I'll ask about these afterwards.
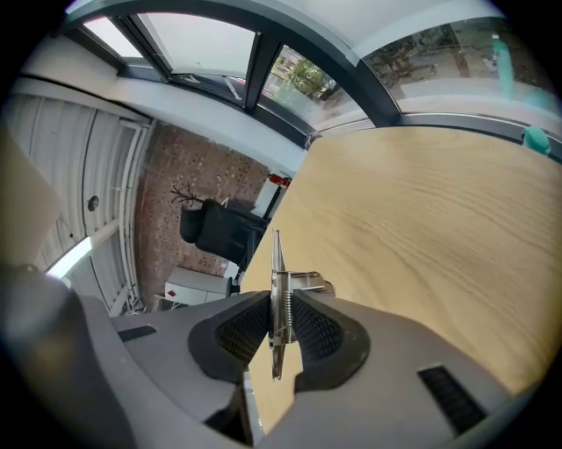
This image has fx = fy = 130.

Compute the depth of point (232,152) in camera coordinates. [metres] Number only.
2.06

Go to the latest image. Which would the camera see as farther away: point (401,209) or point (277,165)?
point (277,165)

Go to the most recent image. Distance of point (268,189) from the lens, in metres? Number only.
2.52

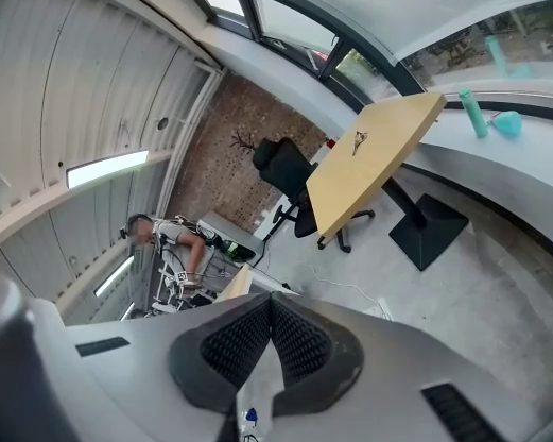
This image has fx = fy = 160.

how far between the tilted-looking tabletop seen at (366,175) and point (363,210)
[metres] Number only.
1.03

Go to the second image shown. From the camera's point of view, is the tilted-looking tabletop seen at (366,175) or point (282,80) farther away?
point (282,80)

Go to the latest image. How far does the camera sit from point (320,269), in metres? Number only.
1.64

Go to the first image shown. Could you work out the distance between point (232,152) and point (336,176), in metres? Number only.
2.39

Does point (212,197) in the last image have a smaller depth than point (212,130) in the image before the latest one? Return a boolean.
false

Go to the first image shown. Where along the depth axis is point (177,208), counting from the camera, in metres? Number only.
2.12

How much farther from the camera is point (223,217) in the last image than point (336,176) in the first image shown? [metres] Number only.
3.46

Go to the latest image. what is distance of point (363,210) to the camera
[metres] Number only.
1.38

